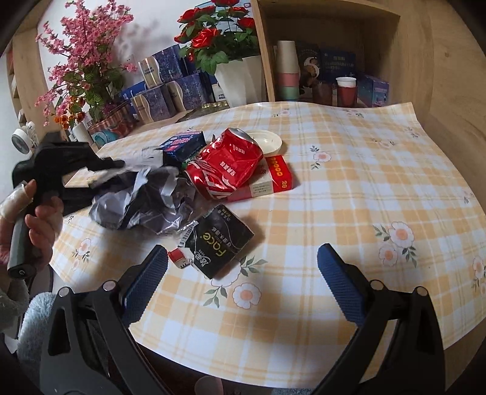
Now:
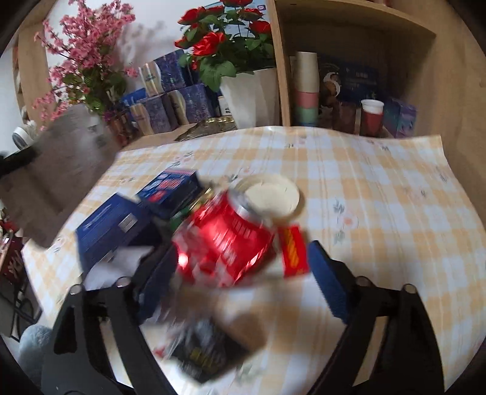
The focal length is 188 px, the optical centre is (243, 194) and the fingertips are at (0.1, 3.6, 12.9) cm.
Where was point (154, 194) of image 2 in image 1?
[169, 147]
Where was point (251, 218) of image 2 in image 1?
[247, 138]
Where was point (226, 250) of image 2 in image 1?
[228, 168]
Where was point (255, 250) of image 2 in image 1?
[249, 163]
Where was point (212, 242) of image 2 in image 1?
[218, 165]
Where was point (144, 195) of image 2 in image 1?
[161, 148]
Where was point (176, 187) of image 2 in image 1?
[186, 142]
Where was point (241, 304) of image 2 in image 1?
[241, 211]
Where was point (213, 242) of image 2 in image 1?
[219, 164]
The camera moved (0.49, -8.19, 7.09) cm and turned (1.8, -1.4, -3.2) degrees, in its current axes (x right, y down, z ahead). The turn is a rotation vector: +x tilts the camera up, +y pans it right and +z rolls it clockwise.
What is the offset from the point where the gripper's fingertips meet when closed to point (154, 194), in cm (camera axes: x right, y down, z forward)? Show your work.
Same point in image 1: (169, 147)
Lens distortion: too large to triangulate
Estimated depth ≈ 25.6 cm
Right of the camera ≈ -13.2 cm
Down from the camera ≈ 0.0 cm
From the fingertips = (right, down, depth) − fingertips = (-13.2, 0.0, 25.6) − (0.1, 3.6, 12.9) = (-13.3, -3.6, 12.7) cm
Is that point where the fingertips would close? no
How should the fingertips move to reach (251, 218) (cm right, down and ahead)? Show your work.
Same point in image 1: (247, 138)
Lens distortion: small
With the camera's turn undone = (247, 138) rotated by (-1.8, 1.4, 3.2) degrees = (254, 145)
Shift in y = 145 − 218 = -73 px
Pixels from centre = 145 − 194 = -49 px
Depth = (focal length × move down − pixels from centre × move ahead) / shift = (188 × (-8.19) − (-49) × 7.09) / (-73) = (-1539.72 − (-347.41)) / (-73) = -1192.31 / (-73) = 16.3 cm
Right of the camera = (x − centre x) × depth / focal length = (251 − 243) × 16.3 / 188 = 0.7 cm
Down from the camera = (y − centre y) × depth / focal length = (218 − 194) × 16.3 / 188 = 2.1 cm
From the fingertips = (right, down, depth) − fingertips = (0.7, 2.1, 16.3) − (0.1, 3.6, 12.9) = (0.6, -1.5, 3.4) cm
Is that point where the fingertips would close? no
